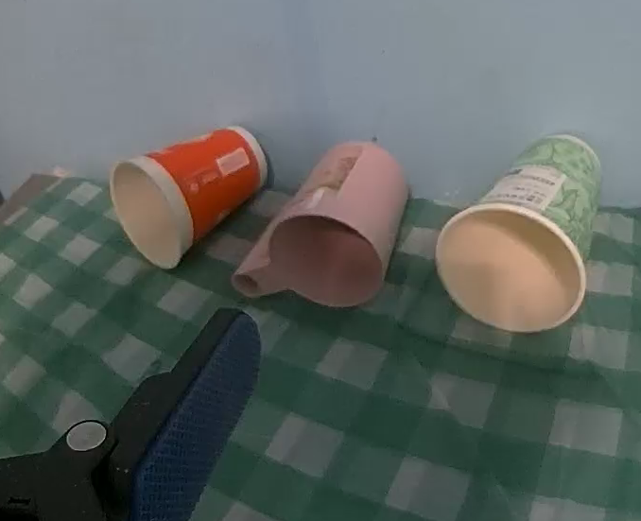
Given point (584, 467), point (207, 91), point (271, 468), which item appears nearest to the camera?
point (584, 467)

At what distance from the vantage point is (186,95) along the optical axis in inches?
18.97

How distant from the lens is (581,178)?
1.090ft

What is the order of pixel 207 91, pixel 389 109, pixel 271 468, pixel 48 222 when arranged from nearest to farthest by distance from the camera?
1. pixel 271 468
2. pixel 389 109
3. pixel 207 91
4. pixel 48 222

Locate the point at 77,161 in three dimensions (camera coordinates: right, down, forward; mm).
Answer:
(-271, -95, 596)

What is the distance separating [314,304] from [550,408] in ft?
0.544

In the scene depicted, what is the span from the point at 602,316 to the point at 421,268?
0.414 feet

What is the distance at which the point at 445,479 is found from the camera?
0.890ft

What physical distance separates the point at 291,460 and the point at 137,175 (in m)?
0.236

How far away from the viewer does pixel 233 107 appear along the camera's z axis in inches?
18.56

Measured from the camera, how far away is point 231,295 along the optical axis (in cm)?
40.9

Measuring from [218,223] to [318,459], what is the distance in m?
0.236

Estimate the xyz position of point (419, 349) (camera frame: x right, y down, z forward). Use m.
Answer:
(0.056, 0.053, 0.340)

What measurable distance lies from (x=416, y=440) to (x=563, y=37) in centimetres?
26.7

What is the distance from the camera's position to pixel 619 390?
0.924 ft

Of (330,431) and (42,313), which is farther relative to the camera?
(42,313)

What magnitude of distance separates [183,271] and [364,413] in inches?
7.54

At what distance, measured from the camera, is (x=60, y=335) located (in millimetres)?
403

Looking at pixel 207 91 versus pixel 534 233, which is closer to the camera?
pixel 534 233

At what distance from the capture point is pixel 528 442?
10.82 inches

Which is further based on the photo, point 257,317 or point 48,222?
point 48,222

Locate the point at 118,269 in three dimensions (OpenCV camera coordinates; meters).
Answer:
(-0.164, 0.011, 0.455)

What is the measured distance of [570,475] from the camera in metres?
0.254
